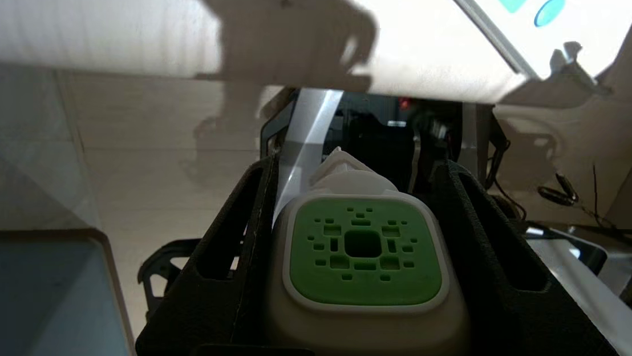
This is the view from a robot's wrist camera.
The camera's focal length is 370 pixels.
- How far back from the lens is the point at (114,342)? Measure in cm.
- 102.5 cm.
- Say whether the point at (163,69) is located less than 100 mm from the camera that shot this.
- No.
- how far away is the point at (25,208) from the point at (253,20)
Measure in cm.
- 111.4 cm.
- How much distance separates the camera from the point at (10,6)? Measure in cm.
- 21.7 cm.
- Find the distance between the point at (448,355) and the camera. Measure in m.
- 0.067 m.
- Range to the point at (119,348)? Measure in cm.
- 104.3 cm.
